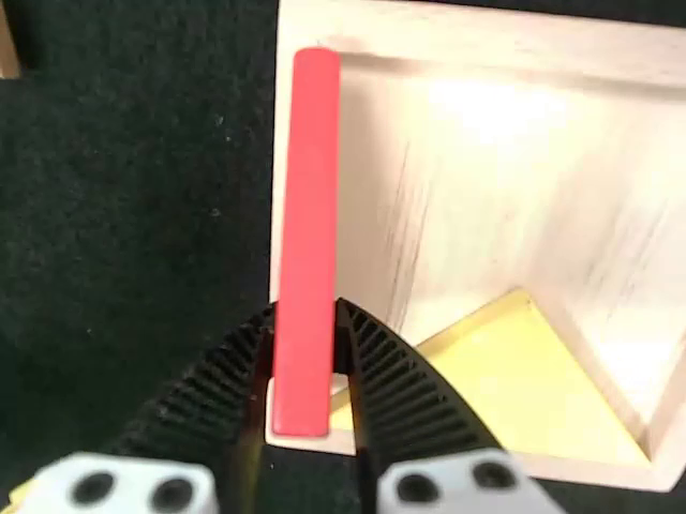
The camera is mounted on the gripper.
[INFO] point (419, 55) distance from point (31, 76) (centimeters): 9
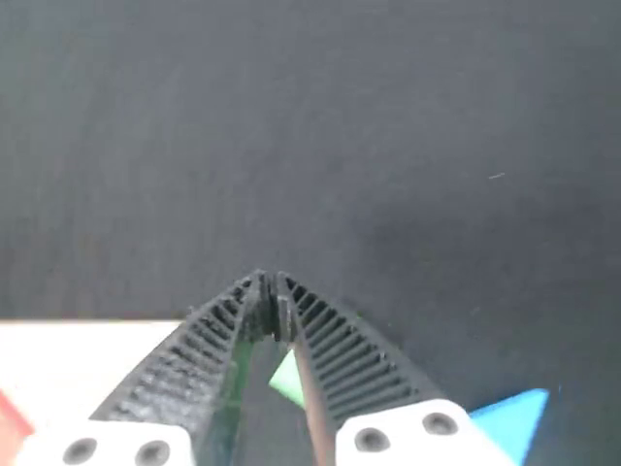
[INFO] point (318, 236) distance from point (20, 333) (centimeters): 13
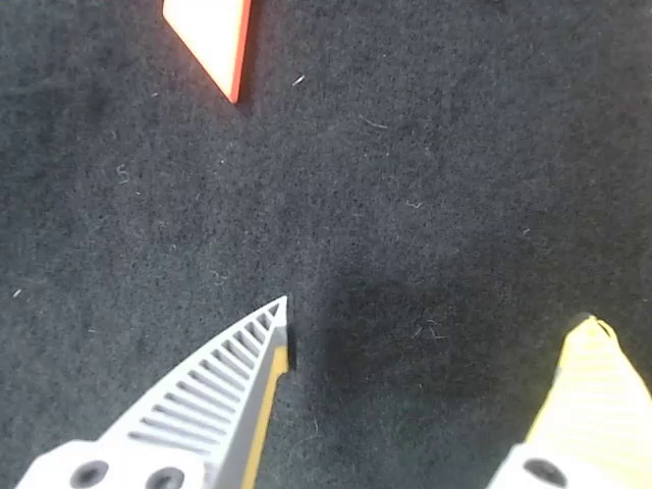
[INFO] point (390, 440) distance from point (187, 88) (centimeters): 13
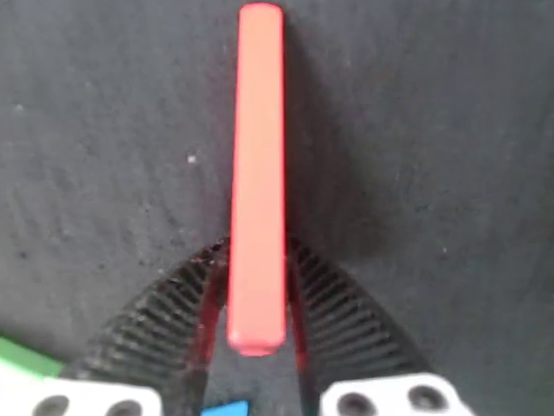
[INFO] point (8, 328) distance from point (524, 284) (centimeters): 14
